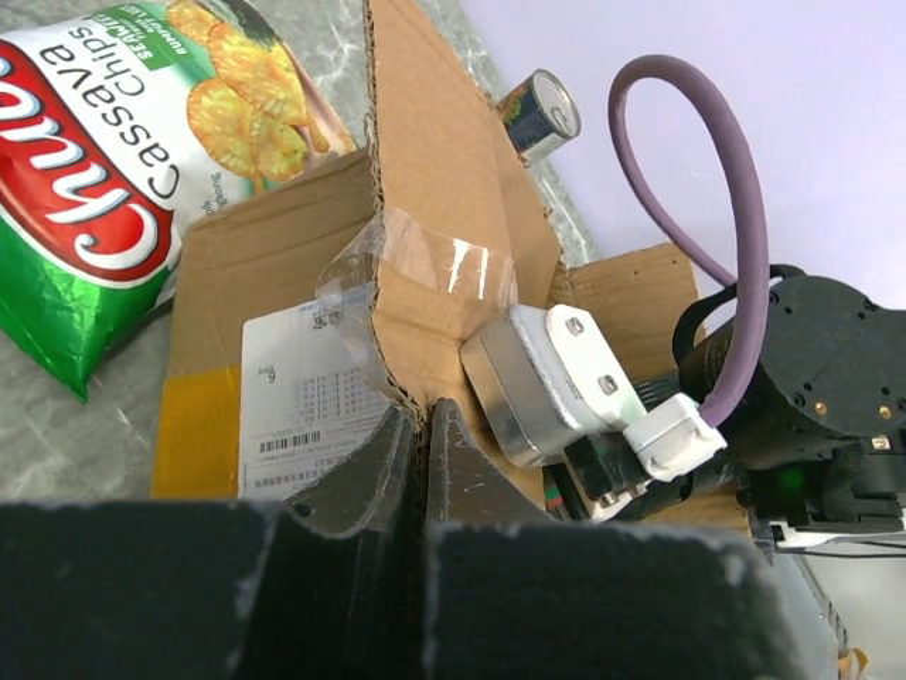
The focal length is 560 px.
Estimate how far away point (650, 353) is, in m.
0.30
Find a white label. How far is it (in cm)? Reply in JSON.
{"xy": [313, 410], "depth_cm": 19.3}
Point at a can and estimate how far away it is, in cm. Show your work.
Location: (540, 112)
Edge pixels: (518, 85), (558, 147)
Size in the image = sqrt((558 - 518)^2 + (147 - 85)^2) = 74 px
True size ≈ 7.0 cm
Depth = focal length * true size / size in the image = 560 * 7.0 / 74 = 53.0 cm
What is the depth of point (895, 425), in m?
0.17
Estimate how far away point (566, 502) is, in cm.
18.4
